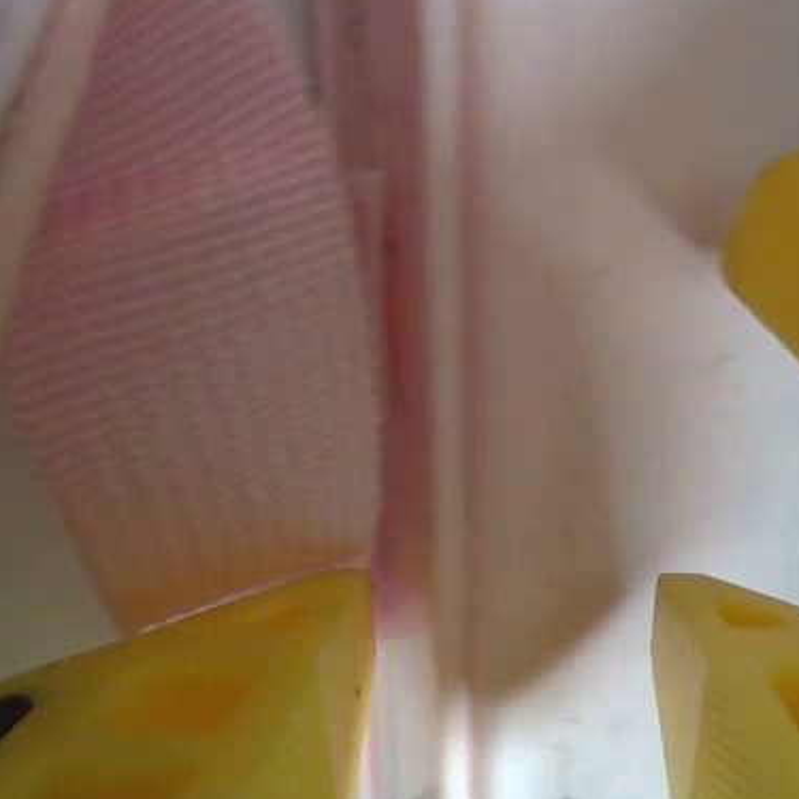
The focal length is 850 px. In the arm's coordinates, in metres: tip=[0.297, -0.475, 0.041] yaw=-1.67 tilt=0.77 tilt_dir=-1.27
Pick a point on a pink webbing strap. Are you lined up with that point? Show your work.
Pink webbing strap: at (190, 365)
Going straight down, the gripper lands at: (505, 604)
Offset right in the image ≈ -0.029 m
Offset up in the image ≈ 0.031 m
Image right, in the arm's axes = (cos(yaw), sin(yaw)) = (cos(-1.67), sin(-1.67)) = (-0.099, -0.995)
Image up, in the arm's axes = (-sin(yaw), cos(yaw)) = (0.995, -0.099)
Move = offset right * image right + offset up * image up = -0.029 * (-0.099, -0.995) + 0.031 * (0.995, -0.099) = (0.034, 0.026) m
New position = tip + move = (0.297, -0.475) + (0.034, 0.026) = (0.331, -0.449) m
Distance to move = sqrt(0.034^2 + 0.026^2) = 0.043 m
Lined up (within 0.02 m)? 0.043 >= 0.02, so no
